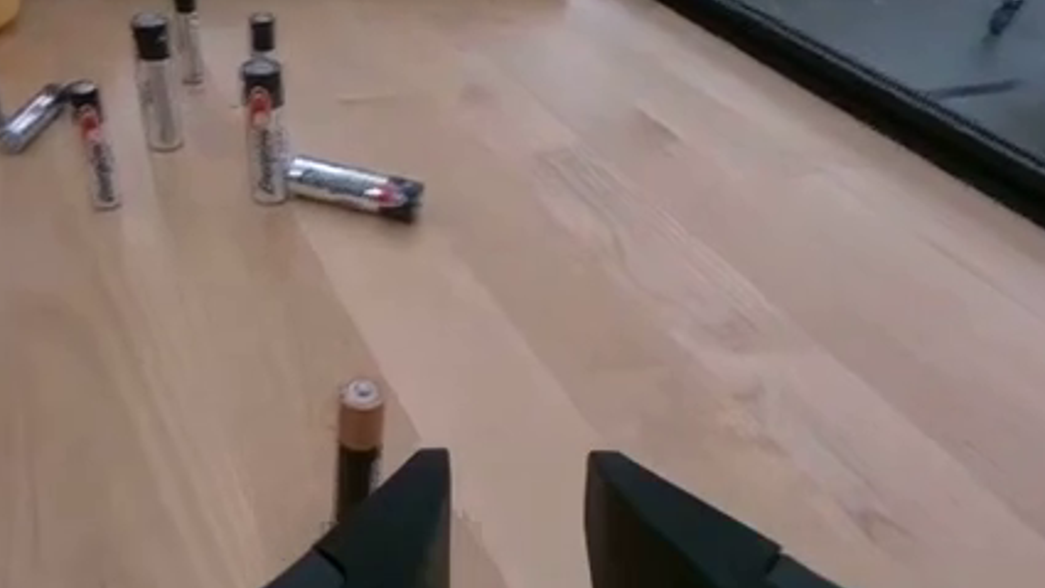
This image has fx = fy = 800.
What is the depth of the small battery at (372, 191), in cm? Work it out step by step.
Real size ≈ 5.1 cm
Edge pixels: (286, 170), (420, 204)
Apparent size = √((420 − 286)² + (204 − 170)²) = 138 px
Distance from the camera = focal length × real size / apparent size = 800 × 5.1 / 138 = 29.6 cm
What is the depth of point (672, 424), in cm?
22.8
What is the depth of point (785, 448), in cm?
22.4
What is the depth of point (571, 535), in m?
0.195
